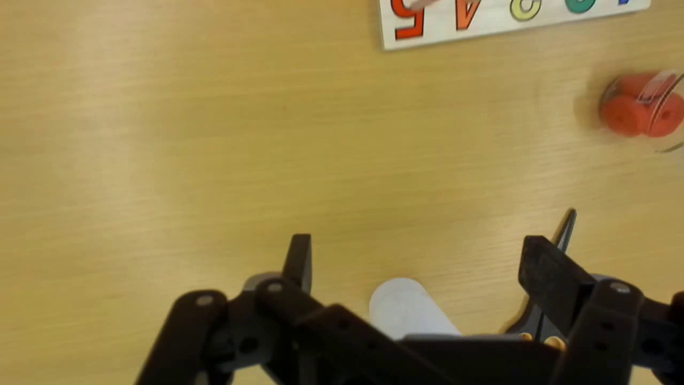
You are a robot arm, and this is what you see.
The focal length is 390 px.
Give me the direct distance from the white cup located at x=406, y=309 to pixel x=312, y=51.
A. 22 cm
B. 46 cm
-> A
Next, the distance between pixel x=121, y=55 and pixel x=23, y=313.
A. 25 cm
B. 6 cm
C. 12 cm
-> A
Is it pixel x=23, y=313 or pixel x=600, y=338 that's closer to the camera?
A. pixel x=600, y=338
B. pixel x=23, y=313
-> A
